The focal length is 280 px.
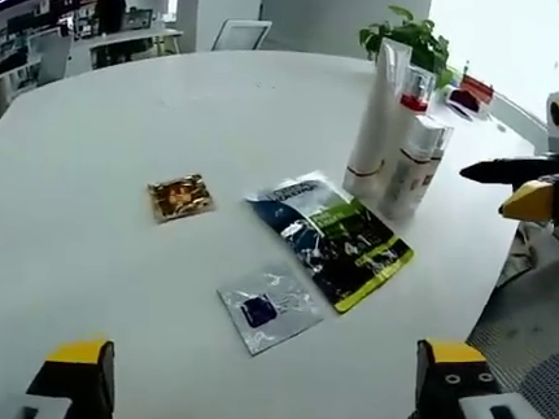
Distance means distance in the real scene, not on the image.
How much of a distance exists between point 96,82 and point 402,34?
3.389 ft

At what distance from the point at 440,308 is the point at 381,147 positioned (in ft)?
0.598

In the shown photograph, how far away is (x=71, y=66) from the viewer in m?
1.420

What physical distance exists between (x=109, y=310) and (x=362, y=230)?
0.825 ft

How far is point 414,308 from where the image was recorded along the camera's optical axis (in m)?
0.220

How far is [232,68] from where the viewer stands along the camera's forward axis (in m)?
0.769

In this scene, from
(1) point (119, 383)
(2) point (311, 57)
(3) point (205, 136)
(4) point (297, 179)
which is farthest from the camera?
(2) point (311, 57)

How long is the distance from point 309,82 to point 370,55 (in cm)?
50.3

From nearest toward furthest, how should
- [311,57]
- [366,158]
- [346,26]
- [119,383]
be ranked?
[119,383], [366,158], [311,57], [346,26]

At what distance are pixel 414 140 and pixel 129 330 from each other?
30.8 centimetres

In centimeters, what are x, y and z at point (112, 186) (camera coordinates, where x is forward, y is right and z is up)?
(28.4, -19.9, 3.0)

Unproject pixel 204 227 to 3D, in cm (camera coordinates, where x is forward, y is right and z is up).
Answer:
(25.8, -7.2, -1.7)

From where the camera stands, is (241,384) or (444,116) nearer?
(241,384)

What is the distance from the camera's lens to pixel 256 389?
15.4cm

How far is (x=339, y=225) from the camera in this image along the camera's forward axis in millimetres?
281

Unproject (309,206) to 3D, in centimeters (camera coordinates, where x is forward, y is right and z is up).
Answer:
(29.6, 3.2, 0.3)

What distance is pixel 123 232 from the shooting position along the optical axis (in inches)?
9.26

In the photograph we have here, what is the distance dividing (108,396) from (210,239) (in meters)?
0.188

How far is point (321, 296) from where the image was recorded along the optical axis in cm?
21.9

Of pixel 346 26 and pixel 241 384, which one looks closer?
pixel 241 384

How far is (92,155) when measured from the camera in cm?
32.8

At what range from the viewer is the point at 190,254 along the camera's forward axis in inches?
9.09
